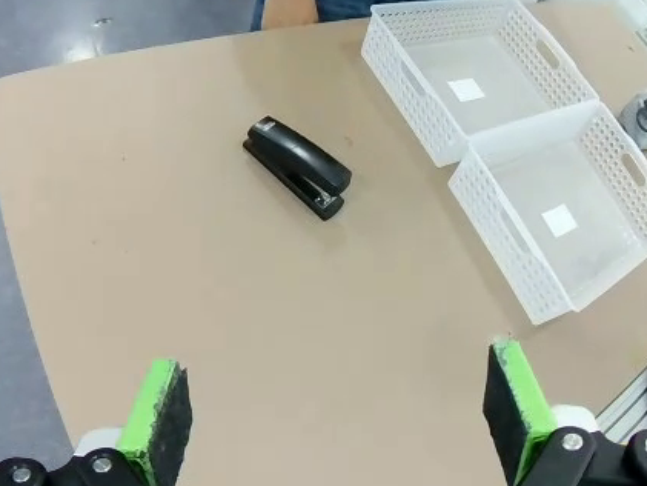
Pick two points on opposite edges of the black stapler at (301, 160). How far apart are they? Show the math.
Actual span ≈ 5.3 cm
Opposite edges: (282, 182), (317, 144)
Apparent span = √((317 − 282)² + (182 − 144)²) = 52 px
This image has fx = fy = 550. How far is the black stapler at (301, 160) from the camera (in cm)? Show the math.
Depth = focal length × actual span / apparent span = 550 × 5.3 / 52 = 56.1 cm
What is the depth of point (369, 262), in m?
0.55
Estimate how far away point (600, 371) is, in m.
0.56
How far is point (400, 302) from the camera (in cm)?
53.8
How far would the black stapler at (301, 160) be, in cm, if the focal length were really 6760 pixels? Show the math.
Depth = focal length × actual span / apparent span = 6760 × 5.3 / 52 = 689.0 cm
